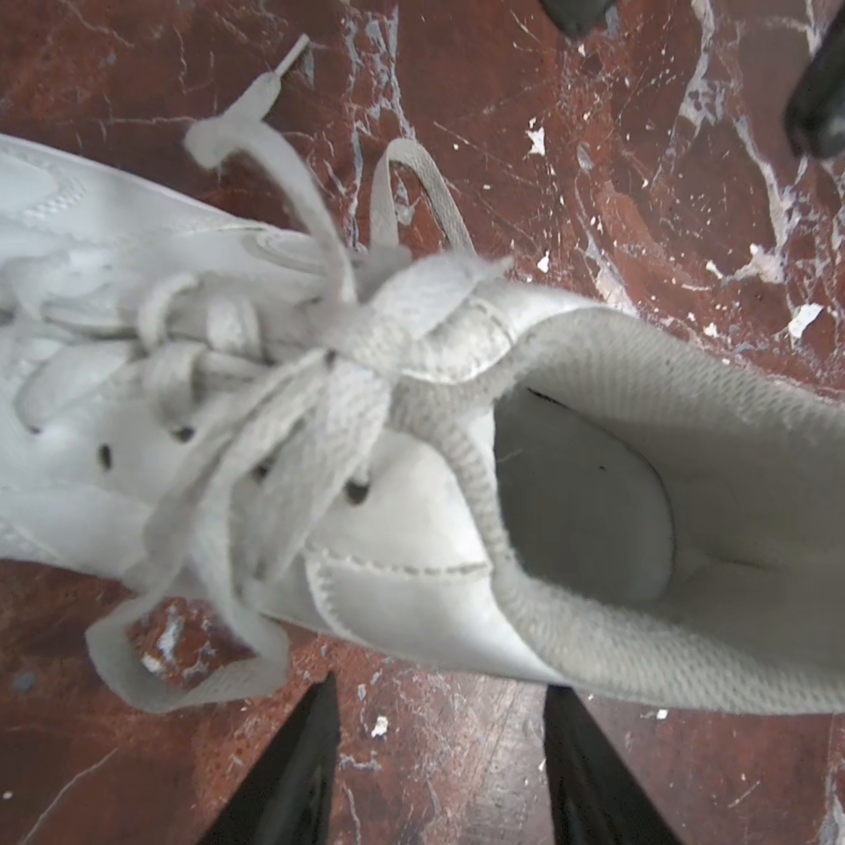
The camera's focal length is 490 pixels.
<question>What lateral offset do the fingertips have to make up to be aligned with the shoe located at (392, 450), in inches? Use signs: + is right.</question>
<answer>-0.2</answer>
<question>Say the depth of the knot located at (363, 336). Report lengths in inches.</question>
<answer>2.4</answer>
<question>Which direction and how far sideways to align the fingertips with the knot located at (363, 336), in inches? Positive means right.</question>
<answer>-0.3</answer>
